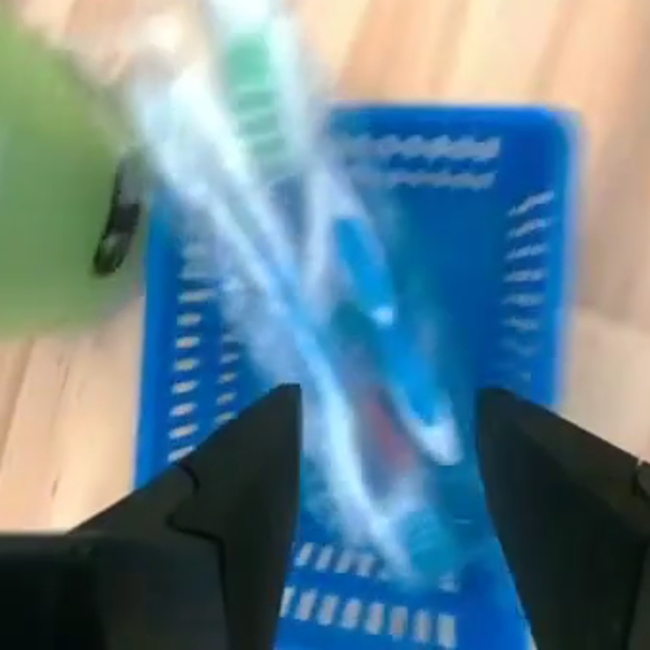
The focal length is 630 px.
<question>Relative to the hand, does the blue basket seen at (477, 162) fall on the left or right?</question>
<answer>right</answer>
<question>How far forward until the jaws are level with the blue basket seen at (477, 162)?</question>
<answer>8.7 centimeters</answer>
